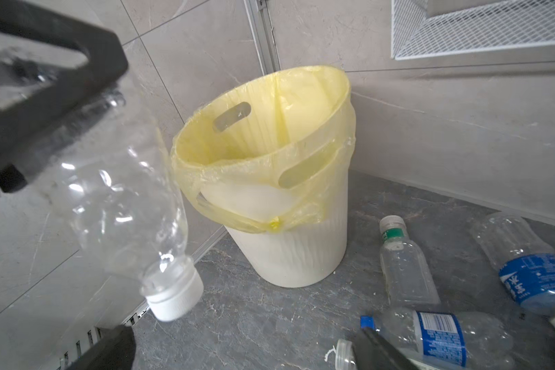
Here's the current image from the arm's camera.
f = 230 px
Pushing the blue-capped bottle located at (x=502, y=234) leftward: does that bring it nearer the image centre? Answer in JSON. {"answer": "yes"}
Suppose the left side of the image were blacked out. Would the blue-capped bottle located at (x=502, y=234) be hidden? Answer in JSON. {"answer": "no"}
